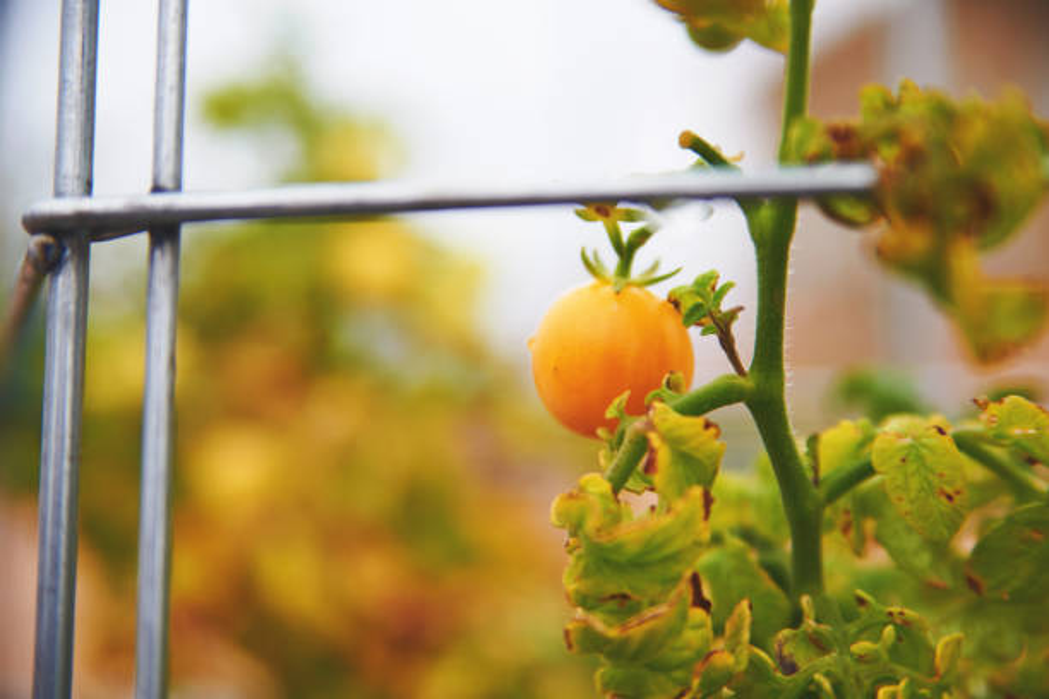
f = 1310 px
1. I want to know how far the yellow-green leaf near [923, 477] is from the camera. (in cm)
It's roughly 21 cm from the lens.
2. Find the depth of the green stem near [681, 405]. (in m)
Somewhere near 0.21 m.
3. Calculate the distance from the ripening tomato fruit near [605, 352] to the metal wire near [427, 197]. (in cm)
They're about 5 cm apart.
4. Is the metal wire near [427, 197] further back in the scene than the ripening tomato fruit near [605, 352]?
no
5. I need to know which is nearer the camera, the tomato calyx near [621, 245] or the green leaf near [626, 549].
The green leaf is nearer the lens.
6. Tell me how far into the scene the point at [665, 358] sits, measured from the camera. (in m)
It's roughly 0.23 m from the lens.
